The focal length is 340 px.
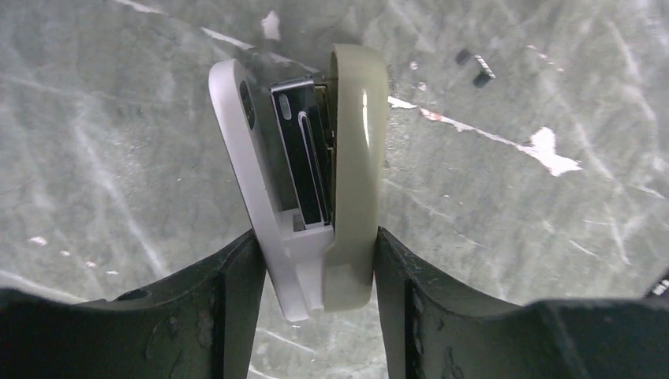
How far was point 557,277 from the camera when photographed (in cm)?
19.1

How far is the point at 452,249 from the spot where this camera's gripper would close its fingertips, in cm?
7.1

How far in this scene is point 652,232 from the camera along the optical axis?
186mm

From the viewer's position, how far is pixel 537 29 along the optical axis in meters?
0.130

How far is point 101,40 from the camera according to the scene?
11.2 centimetres

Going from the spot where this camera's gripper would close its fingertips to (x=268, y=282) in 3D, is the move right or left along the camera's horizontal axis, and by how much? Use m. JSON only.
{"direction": "left", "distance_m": 0.025}

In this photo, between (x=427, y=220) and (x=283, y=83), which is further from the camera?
(x=427, y=220)

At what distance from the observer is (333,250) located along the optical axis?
0.412 feet

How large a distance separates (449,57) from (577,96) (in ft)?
0.206

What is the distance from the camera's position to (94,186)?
133mm

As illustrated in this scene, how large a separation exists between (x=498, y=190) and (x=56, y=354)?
0.539ft

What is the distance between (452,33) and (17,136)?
0.163 m

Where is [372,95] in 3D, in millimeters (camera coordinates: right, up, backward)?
(12, 30, -107)

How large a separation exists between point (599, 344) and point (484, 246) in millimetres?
152

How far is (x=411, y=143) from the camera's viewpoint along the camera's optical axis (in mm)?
143

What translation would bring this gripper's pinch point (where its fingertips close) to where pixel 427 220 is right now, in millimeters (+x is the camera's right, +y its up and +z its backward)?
(50, 4, -12)

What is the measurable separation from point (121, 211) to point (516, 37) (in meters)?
0.172

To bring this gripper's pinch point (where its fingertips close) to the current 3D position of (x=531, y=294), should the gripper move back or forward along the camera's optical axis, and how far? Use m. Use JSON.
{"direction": "forward", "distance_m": 0.045}

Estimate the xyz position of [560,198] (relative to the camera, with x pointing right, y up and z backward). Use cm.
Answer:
(11.2, -0.3, -16.7)

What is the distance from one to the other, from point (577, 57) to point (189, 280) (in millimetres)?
163

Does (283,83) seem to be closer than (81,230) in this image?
Yes

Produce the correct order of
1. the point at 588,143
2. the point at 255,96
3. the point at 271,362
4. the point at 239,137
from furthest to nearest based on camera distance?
the point at 271,362, the point at 588,143, the point at 255,96, the point at 239,137

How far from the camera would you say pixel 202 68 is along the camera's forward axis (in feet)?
0.393

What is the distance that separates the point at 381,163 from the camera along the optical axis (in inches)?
4.62

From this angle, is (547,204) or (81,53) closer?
(81,53)

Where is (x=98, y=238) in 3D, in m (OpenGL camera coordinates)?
(-0.100, -0.020, -0.143)

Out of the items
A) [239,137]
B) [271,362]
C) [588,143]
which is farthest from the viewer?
[271,362]
